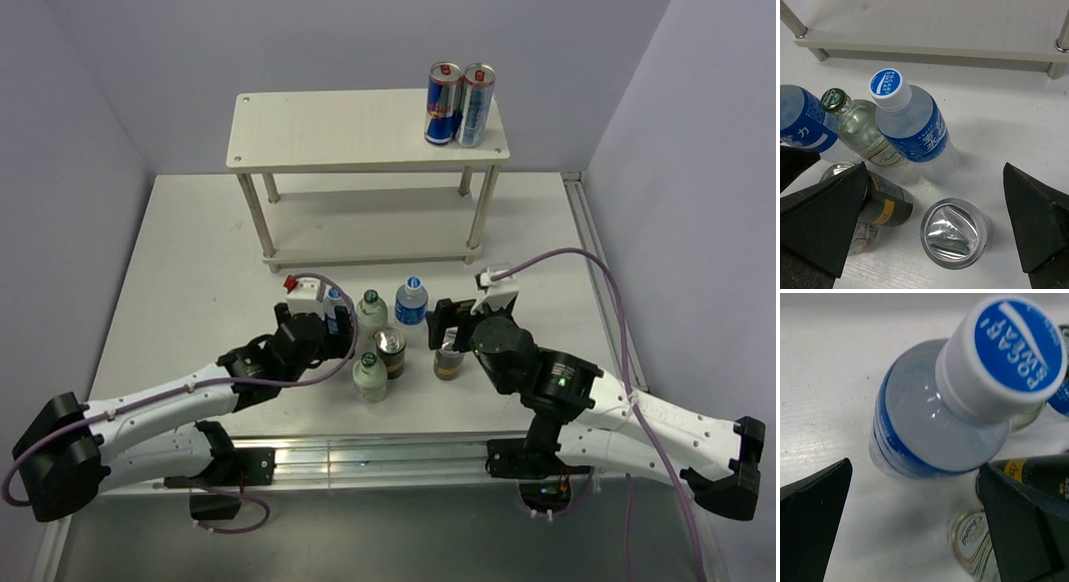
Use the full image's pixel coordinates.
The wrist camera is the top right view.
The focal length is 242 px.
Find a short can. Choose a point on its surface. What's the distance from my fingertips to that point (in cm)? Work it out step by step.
Where the fingertips would meet: at (933, 170), depth ≈ 14.9 cm
Short can: at (953, 233), depth ≈ 19.4 cm
Forward = object depth - fingertip depth = 19.4 - 14.9 = 4.5 cm
Right of the fingertips ≈ 1.4 cm
Down from the fingertips ≈ 5.6 cm
Distance = sqrt(forward^2 + right^2 + down^2) = sqrt(4.5^2 + 1.4^2 + 5.6^2) = 7.3 cm
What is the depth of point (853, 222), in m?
0.129
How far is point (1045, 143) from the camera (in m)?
0.356
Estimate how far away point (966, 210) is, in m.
0.199
